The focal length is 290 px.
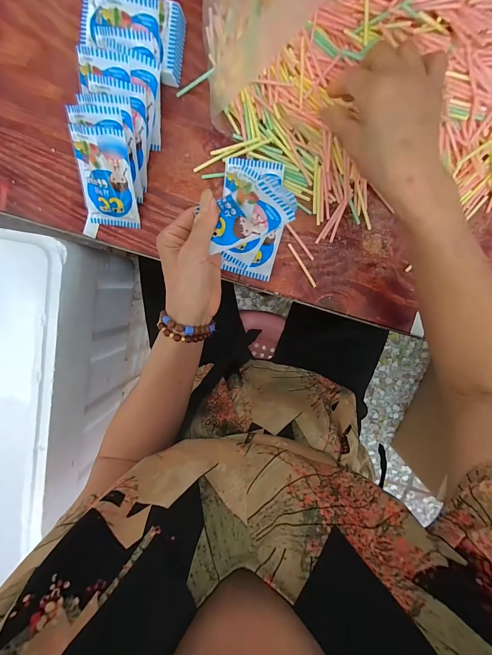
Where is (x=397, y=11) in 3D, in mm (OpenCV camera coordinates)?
(156, -326, 298)

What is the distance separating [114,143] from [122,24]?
11.2 centimetres

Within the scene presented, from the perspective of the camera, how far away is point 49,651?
0.506 ft

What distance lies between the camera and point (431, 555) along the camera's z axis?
18.4cm

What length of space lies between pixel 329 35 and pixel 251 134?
0.415 feet

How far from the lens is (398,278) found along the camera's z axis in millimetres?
361

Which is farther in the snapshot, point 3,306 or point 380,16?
point 3,306

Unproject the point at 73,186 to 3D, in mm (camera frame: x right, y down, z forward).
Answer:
(-221, -181, 371)

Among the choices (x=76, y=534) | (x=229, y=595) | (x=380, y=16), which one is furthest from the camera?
(x=380, y=16)

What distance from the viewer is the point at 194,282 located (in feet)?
0.91

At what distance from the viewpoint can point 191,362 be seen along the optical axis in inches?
12.85

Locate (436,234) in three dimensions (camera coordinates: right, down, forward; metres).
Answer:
(0.161, -0.079, 0.244)

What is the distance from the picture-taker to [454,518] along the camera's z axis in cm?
21.9

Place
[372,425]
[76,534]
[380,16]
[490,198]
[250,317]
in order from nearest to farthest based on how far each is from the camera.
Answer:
1. [76,534]
2. [380,16]
3. [490,198]
4. [250,317]
5. [372,425]

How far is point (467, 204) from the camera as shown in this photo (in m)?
0.34

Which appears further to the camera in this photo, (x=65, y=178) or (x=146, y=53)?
(x=65, y=178)

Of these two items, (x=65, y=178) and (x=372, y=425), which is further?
(x=372, y=425)

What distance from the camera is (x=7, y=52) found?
1.133ft

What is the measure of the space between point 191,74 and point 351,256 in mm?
287

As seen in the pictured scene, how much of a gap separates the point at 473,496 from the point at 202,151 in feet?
1.40

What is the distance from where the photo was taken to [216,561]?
20.0 cm

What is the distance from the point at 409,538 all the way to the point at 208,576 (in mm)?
139

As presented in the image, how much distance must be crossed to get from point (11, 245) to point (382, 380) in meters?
1.11
